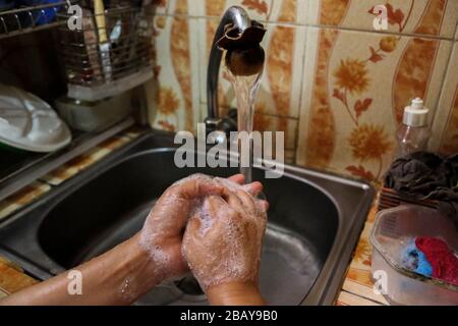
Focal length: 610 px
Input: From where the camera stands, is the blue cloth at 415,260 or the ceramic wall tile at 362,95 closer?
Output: The blue cloth.
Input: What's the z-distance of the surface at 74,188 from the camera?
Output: 38.8 in.
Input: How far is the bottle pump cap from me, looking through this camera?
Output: 34.0 in.
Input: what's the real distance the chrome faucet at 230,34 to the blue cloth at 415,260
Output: 15.1 in.
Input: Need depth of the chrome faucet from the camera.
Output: 32.5 in.
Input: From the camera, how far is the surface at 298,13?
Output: 36.8 in.
